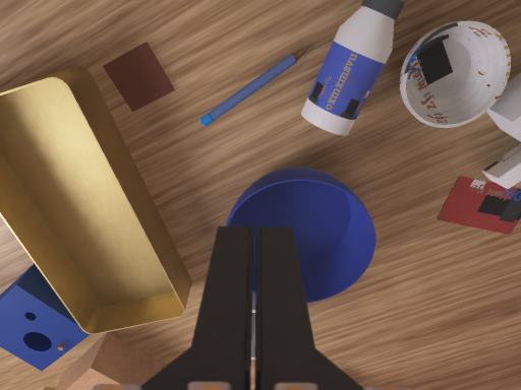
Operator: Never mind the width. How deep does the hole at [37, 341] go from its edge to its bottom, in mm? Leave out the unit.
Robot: 18
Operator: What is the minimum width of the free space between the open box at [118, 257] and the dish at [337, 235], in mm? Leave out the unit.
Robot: 69
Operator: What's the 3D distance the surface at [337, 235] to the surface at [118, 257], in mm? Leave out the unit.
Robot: 251
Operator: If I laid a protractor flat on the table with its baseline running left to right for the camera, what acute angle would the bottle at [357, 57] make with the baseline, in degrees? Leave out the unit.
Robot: 69
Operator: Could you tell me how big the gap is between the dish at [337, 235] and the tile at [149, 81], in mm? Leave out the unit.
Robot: 112
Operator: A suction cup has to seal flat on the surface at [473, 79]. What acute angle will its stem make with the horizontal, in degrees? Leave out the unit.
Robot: 48
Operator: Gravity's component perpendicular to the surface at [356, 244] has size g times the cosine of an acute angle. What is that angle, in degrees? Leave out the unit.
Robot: 74
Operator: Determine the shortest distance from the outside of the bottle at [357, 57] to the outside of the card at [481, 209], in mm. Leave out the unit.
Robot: 135
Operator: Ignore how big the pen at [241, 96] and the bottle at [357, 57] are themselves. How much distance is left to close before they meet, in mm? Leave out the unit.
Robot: 18
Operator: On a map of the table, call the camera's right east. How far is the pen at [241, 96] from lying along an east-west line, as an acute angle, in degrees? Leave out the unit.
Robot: 35
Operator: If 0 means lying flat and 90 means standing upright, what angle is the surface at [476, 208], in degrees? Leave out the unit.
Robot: 0
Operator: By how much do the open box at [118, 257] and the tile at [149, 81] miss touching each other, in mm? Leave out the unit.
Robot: 14
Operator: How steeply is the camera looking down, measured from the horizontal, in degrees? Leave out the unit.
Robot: 61
